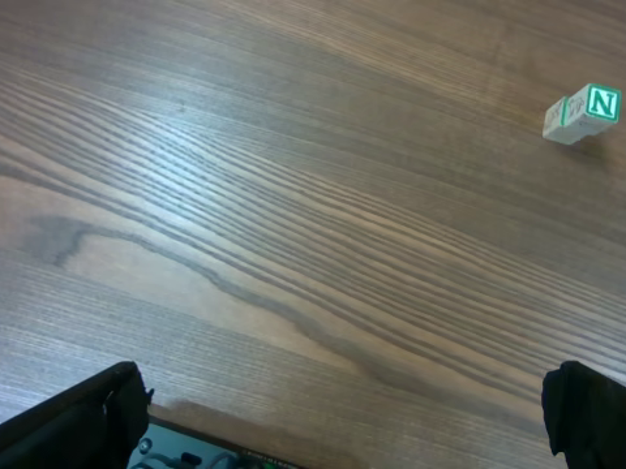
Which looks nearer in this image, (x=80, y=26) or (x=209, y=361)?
(x=209, y=361)

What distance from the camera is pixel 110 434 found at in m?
0.088

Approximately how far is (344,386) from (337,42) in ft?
1.042

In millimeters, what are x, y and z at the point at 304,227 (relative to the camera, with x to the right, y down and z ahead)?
(-7, -6, 378)

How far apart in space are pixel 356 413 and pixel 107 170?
0.302 metres

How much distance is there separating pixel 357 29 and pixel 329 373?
1.060 ft

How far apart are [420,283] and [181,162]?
9.37 inches

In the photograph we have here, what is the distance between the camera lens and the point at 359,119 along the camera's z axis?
394mm

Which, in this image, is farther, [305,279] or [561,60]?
[561,60]

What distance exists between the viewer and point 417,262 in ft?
1.219

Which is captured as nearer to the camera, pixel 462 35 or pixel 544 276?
pixel 544 276

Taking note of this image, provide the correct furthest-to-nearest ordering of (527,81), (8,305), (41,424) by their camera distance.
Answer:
(527,81)
(8,305)
(41,424)

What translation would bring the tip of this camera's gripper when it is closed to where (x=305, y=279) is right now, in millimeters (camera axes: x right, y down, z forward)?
(-13, 5, 276)

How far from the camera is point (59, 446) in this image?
0.074 metres

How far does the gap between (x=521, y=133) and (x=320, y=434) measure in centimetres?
33.0

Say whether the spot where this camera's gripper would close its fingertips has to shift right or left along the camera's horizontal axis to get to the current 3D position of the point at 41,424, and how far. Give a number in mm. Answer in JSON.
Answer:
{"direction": "left", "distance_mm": 51}

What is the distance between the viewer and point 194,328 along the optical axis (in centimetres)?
36.6

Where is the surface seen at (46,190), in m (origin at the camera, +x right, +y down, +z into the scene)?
(-0.230, -0.038, 0.387)

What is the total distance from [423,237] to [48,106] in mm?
356

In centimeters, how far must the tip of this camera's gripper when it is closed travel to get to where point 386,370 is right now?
28.1

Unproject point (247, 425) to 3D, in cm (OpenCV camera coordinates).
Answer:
(-5.3, 15.7, 35.3)

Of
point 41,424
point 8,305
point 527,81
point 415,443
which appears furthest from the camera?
point 527,81

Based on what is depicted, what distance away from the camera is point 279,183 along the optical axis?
385mm

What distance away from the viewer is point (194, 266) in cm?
37.5

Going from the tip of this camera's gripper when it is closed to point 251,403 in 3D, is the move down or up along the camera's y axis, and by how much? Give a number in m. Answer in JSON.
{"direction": "down", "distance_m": 0.106}

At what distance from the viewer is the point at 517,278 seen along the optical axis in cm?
36.8

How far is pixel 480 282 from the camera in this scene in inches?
14.48
